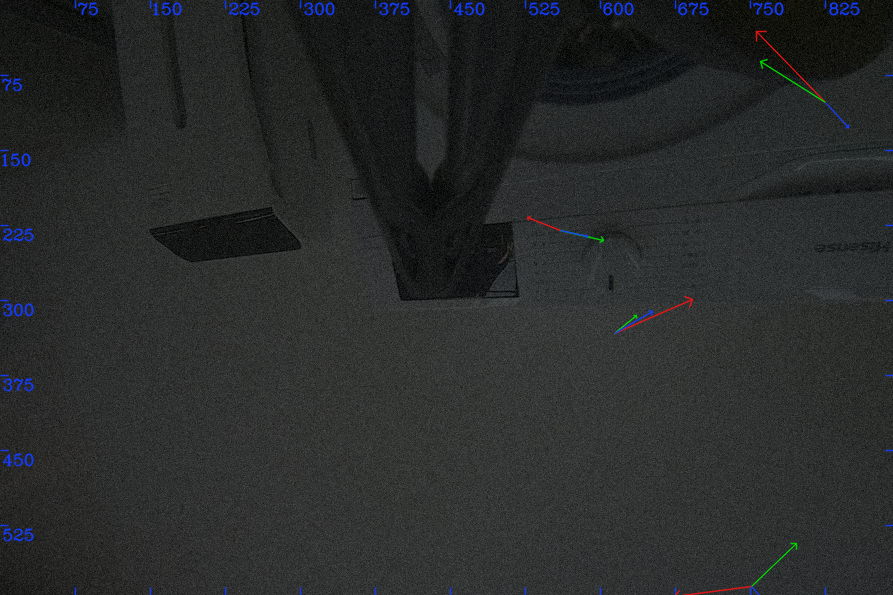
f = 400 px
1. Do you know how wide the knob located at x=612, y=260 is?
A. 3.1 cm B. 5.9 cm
B.
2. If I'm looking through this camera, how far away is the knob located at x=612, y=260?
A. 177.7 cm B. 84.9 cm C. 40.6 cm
C.
